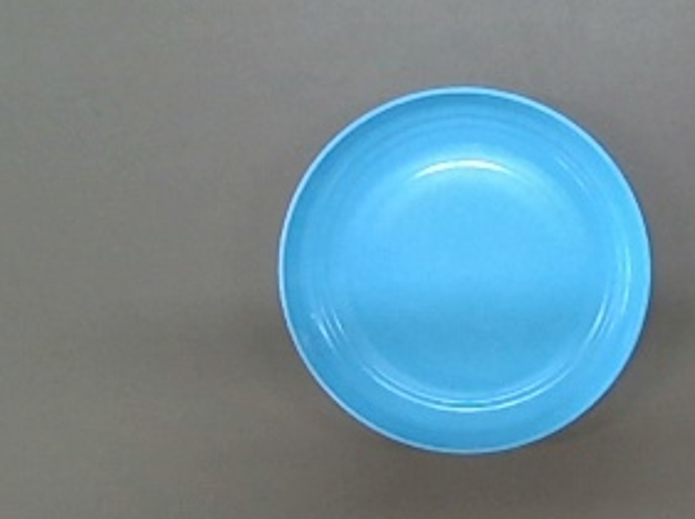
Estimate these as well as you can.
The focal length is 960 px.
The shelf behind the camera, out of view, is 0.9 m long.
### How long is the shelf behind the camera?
0.9 m

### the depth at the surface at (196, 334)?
56.2cm

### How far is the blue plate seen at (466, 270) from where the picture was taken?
52.6cm

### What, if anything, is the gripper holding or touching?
Nothing; no gripper is visible.

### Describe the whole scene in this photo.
A round, glossy blue dish sits on a plain grey surface, seen from above. It is empty, with light reflecting off its raised edge and inner rings. Nothing else is on the surface around it.

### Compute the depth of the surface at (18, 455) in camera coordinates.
59.0cm

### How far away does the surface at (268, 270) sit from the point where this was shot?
54.9cm

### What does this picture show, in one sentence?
The picture shows an empty, shiny blue plate or shallow bowl on a plain grey surface.

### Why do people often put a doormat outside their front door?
So that people can wipe dirt off their shoes before going inside.

